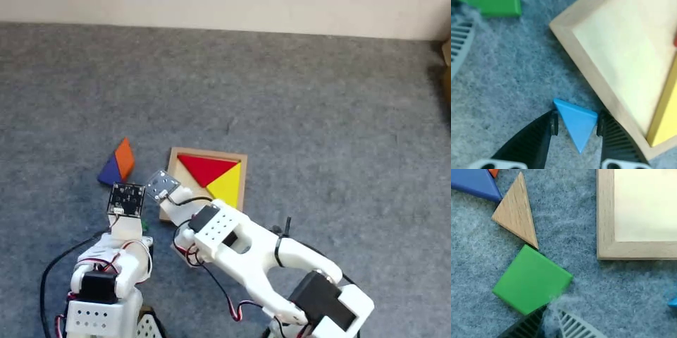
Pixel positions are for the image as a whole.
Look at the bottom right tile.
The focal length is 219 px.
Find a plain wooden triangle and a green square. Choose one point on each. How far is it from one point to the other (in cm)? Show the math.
Plain wooden triangle: at (517, 211), depth ≈ 13.4 cm
Green square: at (532, 280), depth ≈ 12.9 cm
Difference across the image ≈ 4.3 cm
Depth difference = 13.4 − 12.9 = 0.5 cm
Straight-line distance = √(difference across the image² + depth difference²) = √(4.3² + 0.5²) = 4.3 cm
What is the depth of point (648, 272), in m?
0.135
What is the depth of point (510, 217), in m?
0.135
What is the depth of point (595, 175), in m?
0.143
